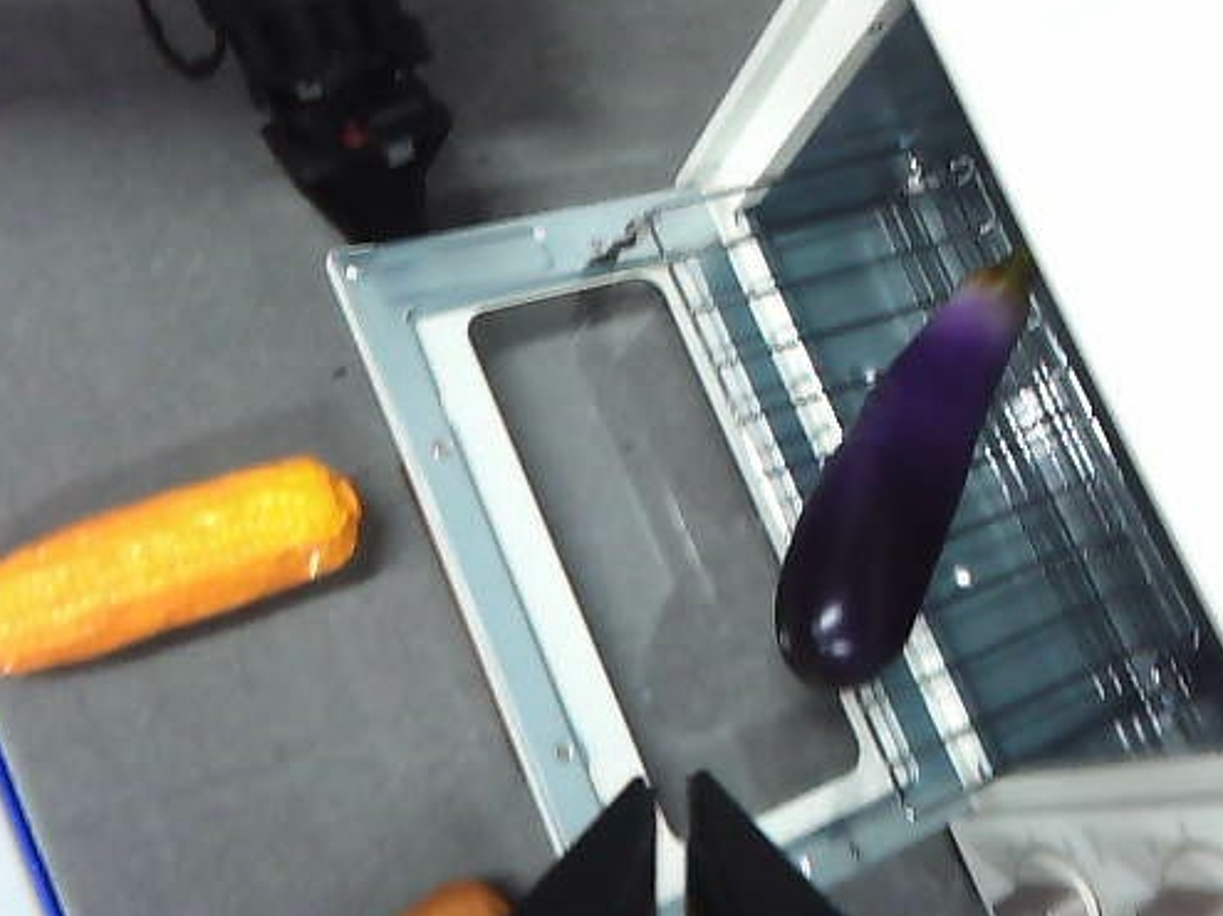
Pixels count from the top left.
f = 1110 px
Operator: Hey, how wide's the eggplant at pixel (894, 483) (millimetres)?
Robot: About 46 mm.
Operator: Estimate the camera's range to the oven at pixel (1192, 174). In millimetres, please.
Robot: About 341 mm.
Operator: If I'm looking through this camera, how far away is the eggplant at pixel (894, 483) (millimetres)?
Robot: About 381 mm.
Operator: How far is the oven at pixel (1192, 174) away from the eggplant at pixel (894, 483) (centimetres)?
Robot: About 12.9 cm.
